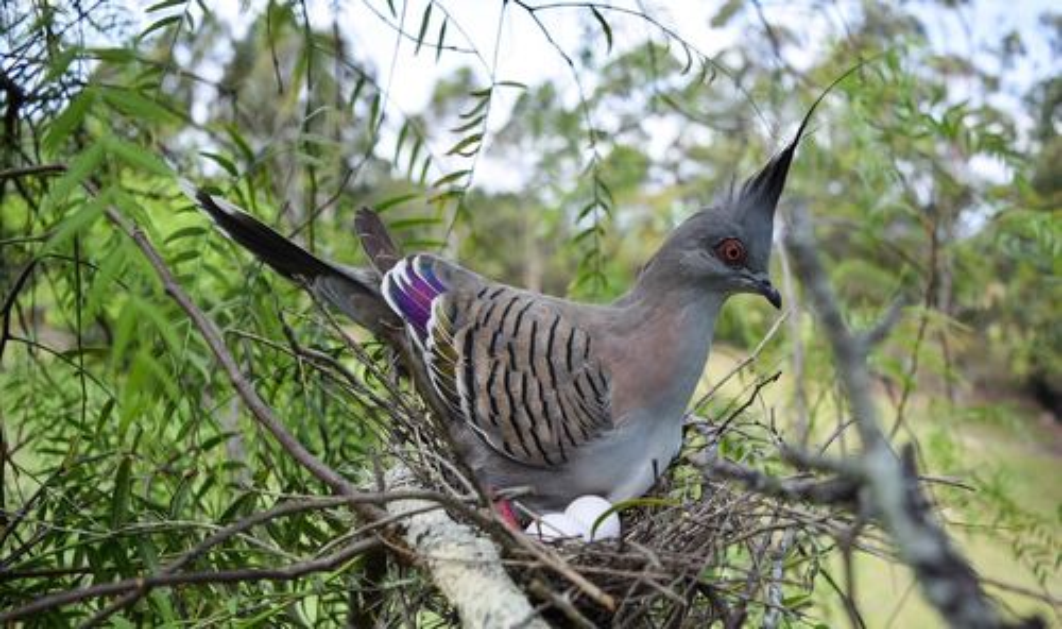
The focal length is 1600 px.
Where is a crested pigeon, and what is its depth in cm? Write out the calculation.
Pixel: (551, 347)
Edge pixels: (185, 190), (780, 304)
Span in pixels = √((780 - 185)² + (304 - 190)²) = 606 px
Physical span ≈ 29.5 cm
Depth = focal length × physical span / span in pixels = 1600 × 29.5 / 606 = 77.9 cm
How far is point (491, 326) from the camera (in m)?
0.782
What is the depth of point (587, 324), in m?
0.800
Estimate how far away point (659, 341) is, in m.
0.776
